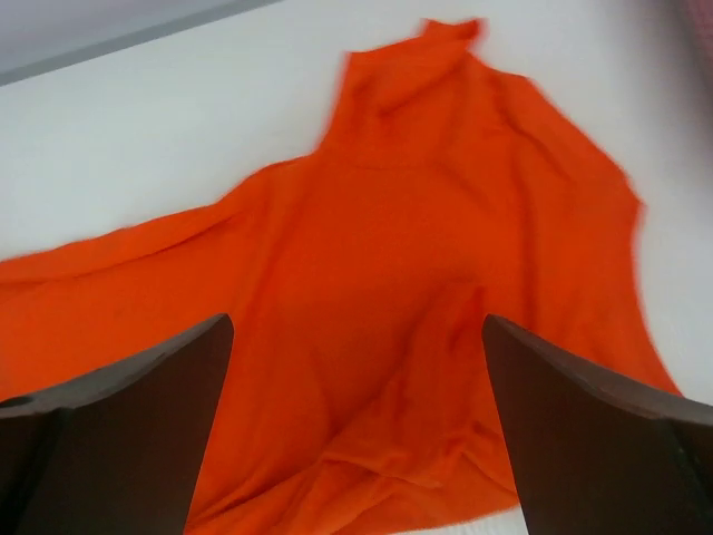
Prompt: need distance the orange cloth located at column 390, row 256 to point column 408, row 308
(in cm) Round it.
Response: Approximately 4 centimetres.

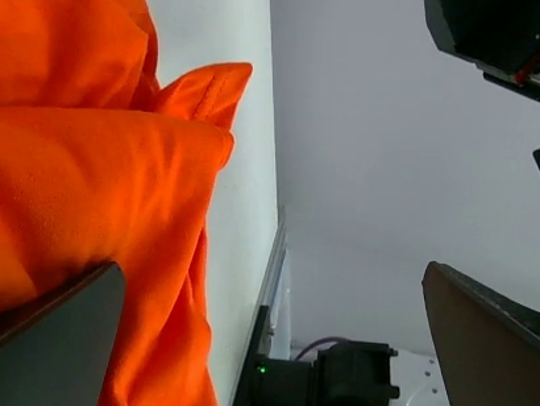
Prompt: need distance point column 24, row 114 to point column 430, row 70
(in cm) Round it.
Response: Approximately 63 centimetres.

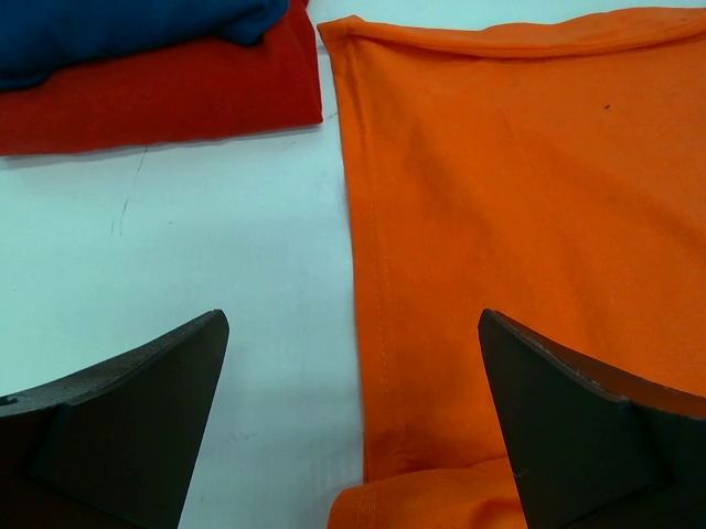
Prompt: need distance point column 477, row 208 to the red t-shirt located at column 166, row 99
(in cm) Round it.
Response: Approximately 18 centimetres.

